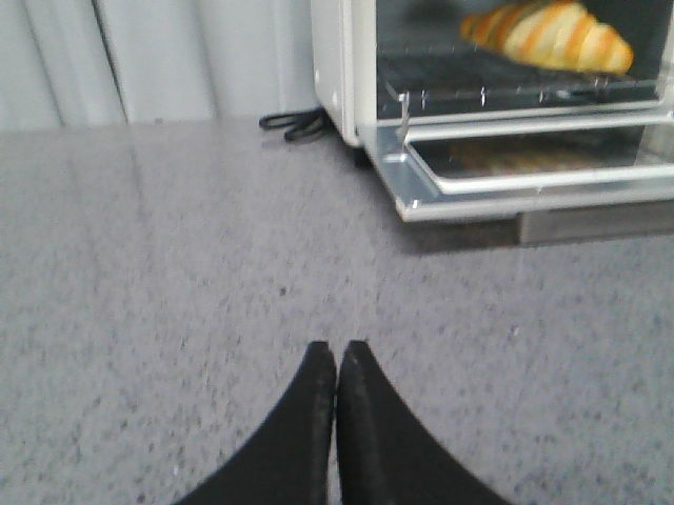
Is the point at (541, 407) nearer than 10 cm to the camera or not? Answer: No
